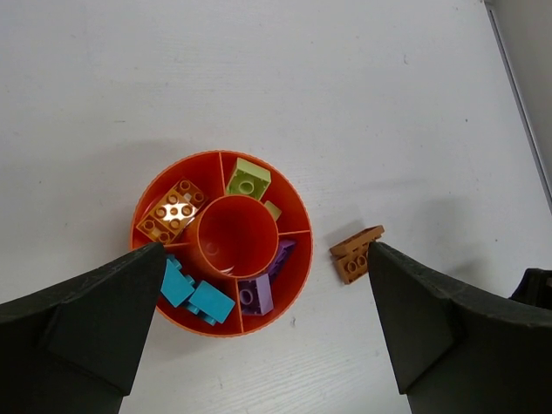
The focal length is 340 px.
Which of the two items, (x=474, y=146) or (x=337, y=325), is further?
(x=474, y=146)

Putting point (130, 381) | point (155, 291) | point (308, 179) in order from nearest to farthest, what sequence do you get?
1. point (130, 381)
2. point (155, 291)
3. point (308, 179)

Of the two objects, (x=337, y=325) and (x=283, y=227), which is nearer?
(x=283, y=227)

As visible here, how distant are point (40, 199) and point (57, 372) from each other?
28.1cm

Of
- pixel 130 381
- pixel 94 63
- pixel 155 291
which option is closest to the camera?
pixel 130 381

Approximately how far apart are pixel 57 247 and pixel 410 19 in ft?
2.005

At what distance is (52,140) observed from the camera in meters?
0.319

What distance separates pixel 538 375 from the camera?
0.056 m

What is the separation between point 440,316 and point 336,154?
0.379m

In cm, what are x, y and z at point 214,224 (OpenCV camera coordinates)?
(-5.6, 1.6, 31.2)

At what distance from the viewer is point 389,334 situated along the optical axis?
0.121 meters

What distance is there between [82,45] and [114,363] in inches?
14.03

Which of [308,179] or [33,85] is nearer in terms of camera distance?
[33,85]

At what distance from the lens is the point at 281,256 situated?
0.301 meters

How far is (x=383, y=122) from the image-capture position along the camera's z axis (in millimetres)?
494

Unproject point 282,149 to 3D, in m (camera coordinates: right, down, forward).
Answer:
(0.007, -0.070, 0.416)

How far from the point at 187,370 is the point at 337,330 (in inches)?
6.75

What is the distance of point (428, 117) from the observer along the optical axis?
53.7 centimetres

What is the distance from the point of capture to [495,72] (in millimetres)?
641

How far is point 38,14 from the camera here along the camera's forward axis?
1.114ft

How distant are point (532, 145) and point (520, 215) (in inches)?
6.52

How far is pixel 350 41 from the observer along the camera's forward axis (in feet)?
1.656

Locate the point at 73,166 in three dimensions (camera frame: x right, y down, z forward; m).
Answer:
(-0.191, -0.038, 0.321)
